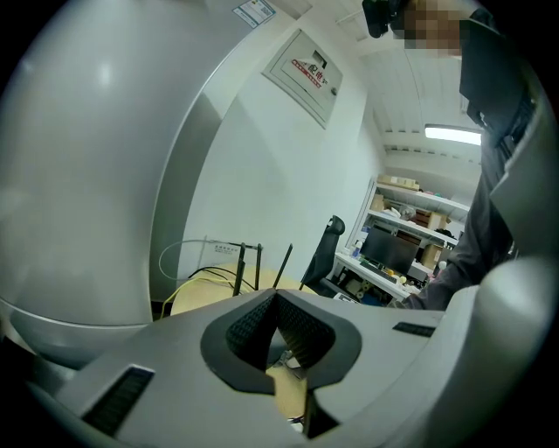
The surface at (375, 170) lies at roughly 178.8 centimeters from the camera.
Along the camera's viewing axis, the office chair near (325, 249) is 126.0 centimeters out.
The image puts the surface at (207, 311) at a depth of 6.7 centimeters.
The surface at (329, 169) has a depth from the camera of 81.8 centimeters.
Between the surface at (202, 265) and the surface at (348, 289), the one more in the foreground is the surface at (202, 265).
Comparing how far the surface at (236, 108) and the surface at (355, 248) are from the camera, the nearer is the surface at (236, 108).
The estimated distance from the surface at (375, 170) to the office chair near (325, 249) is 167.7 centimeters.
